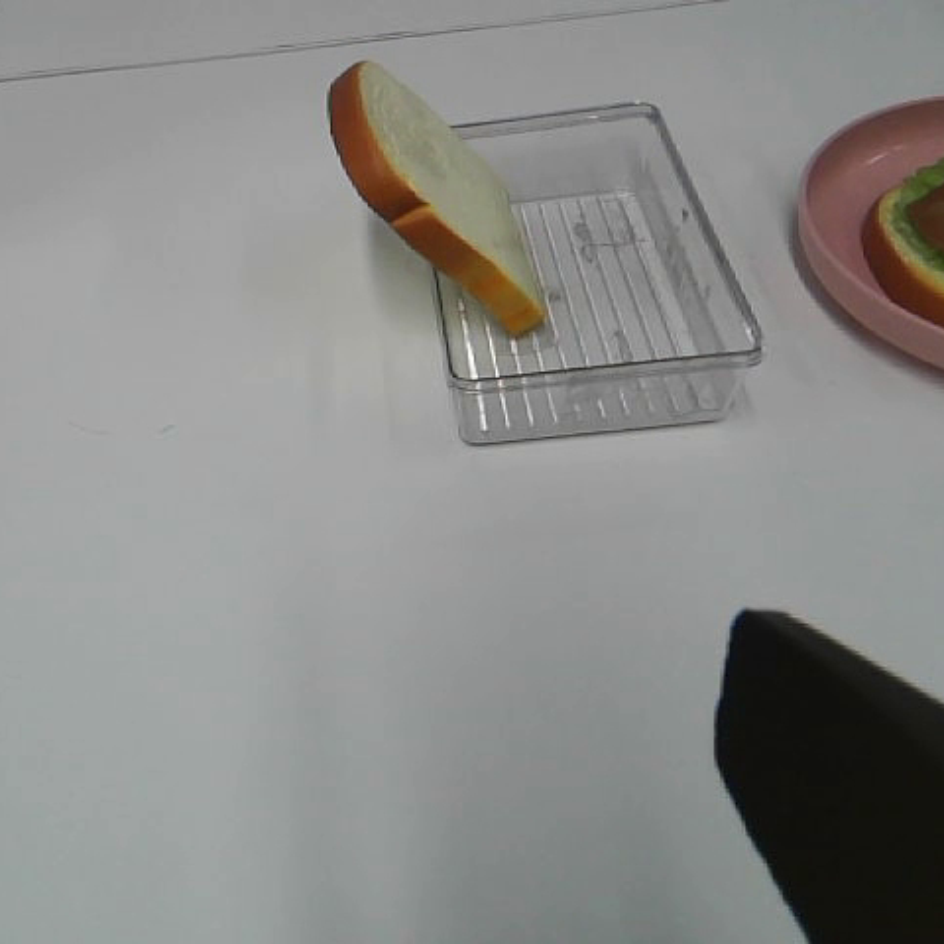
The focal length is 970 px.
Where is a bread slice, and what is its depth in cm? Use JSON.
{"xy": [412, 168], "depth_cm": 43.3}
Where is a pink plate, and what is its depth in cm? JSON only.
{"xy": [880, 148], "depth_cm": 53.0}
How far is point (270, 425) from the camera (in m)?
0.468
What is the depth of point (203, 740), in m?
0.370
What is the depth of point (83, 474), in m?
0.459
